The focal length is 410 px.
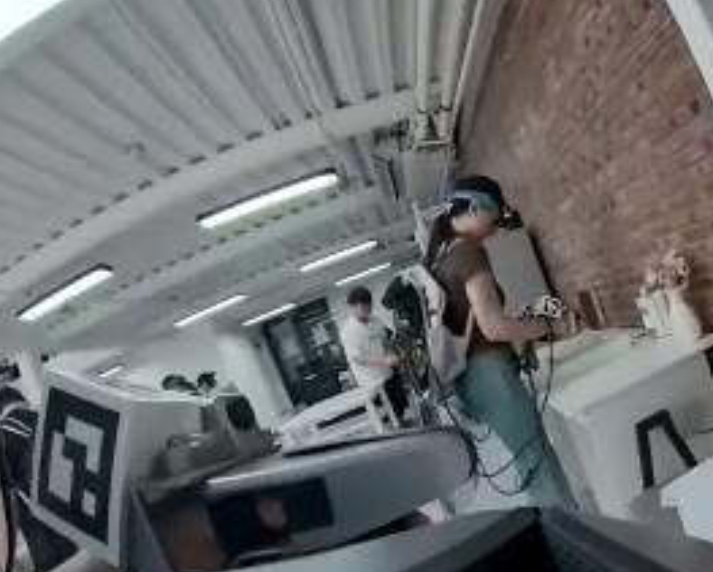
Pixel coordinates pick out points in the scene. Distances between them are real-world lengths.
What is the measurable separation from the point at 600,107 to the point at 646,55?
358 mm

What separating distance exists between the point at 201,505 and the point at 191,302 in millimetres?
4854

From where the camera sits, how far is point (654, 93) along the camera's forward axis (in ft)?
3.22

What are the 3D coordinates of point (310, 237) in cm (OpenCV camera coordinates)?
(-47.4, -49.3, 446.6)

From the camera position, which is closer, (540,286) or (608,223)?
(608,223)

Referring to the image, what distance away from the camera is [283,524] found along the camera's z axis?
153mm

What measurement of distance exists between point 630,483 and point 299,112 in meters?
3.21

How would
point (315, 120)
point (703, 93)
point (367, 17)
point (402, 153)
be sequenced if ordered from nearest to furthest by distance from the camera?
point (703, 93) → point (367, 17) → point (315, 120) → point (402, 153)

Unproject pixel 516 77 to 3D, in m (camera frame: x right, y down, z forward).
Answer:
(0.779, -1.165, 2.017)

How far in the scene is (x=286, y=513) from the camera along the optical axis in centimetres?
15.3

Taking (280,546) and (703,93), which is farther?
(703,93)

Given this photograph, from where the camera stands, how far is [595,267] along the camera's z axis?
1795 mm

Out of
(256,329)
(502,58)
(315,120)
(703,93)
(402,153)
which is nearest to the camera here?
(703,93)

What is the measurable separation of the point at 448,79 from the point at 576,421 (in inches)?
89.89

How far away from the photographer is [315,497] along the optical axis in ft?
0.49

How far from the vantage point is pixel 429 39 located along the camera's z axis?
2.05 m

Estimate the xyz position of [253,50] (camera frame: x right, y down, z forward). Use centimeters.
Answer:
(-67.3, -133.3, 239.7)

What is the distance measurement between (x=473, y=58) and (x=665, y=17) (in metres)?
1.62

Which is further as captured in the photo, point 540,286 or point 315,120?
point 315,120

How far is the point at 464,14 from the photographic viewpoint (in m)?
1.89

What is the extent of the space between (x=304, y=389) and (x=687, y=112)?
394.1cm

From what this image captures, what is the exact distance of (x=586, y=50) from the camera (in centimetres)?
128.0

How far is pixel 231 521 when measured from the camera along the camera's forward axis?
0.16m
